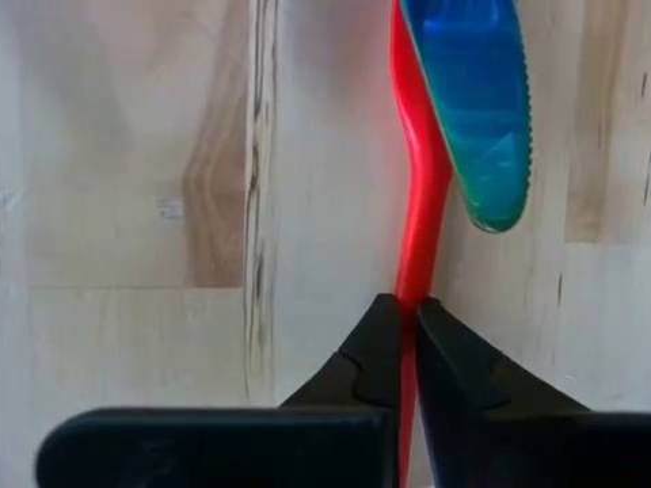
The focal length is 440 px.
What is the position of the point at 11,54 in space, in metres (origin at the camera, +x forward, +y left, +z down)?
(0.062, 0.042, -0.025)

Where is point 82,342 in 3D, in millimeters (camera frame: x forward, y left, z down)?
(70, 37, 15)

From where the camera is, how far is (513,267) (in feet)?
0.254

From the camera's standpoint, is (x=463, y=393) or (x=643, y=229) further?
(x=643, y=229)

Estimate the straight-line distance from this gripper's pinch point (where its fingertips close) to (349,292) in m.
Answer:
0.039

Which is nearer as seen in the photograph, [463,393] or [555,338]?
[463,393]

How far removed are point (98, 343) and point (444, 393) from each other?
0.055 metres

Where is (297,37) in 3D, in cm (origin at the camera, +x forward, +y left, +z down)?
(6.6, 0.4, -3.1)

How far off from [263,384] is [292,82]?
0.049m

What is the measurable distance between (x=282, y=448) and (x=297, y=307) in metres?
0.038

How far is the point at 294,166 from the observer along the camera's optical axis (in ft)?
0.228

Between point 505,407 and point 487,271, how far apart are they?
1.08 inches

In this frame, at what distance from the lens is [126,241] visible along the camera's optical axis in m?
0.069

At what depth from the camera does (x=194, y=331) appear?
0.072m

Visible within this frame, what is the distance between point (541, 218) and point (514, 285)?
13 mm

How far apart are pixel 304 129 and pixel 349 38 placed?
1.5cm

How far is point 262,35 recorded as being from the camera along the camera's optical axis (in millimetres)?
65

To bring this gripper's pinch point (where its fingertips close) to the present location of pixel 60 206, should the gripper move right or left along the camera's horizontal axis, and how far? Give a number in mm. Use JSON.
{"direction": "left", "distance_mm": 57}

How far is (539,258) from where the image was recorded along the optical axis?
0.078 m

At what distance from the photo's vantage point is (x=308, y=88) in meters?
0.068

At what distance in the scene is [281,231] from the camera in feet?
0.233

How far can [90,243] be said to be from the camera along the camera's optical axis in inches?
2.67

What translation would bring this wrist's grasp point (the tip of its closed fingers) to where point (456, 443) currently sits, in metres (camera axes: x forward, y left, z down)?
(-0.043, 0.000, 0.010)

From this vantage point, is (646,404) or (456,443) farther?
(646,404)
